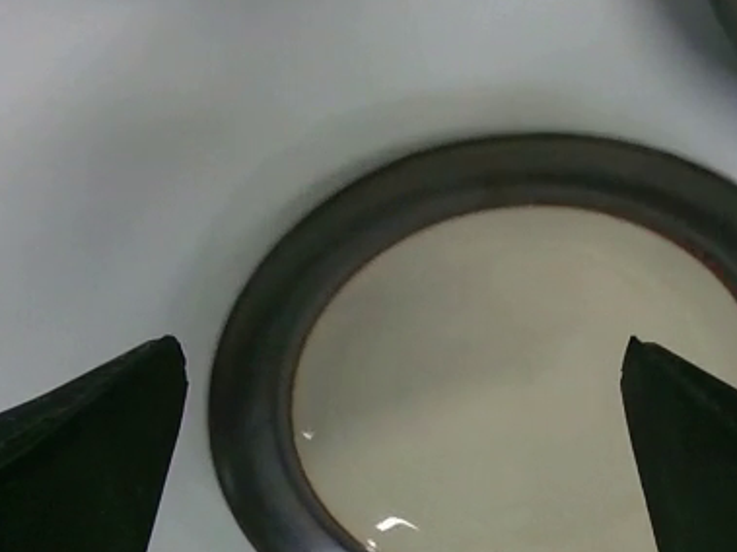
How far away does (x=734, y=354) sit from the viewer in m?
0.258

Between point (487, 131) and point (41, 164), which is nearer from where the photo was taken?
point (487, 131)

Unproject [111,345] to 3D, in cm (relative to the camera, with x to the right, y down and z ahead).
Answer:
(-9.4, 2.5, 28.9)

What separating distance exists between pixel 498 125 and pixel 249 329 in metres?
0.103

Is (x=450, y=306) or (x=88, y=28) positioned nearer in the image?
(x=88, y=28)

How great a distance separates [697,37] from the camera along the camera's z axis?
21.9cm

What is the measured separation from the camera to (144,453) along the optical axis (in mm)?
134

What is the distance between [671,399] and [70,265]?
0.221m

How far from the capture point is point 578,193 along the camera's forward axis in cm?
22.5

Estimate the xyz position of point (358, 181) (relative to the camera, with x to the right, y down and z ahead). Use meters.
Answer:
(-0.003, -0.028, 0.227)

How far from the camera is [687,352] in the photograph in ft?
0.868

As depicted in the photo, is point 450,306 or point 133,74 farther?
point 450,306

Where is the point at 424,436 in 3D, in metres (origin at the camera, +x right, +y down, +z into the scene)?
(0.022, 0.062, 0.294)

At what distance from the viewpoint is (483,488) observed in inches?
11.93

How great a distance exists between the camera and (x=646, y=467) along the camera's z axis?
13.1cm

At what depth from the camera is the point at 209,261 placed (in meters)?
0.269

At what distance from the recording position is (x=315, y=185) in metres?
0.252

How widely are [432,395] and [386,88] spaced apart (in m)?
0.116

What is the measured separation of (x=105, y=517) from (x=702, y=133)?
0.201 m

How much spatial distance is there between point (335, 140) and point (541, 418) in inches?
5.10

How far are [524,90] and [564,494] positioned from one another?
0.537 feet
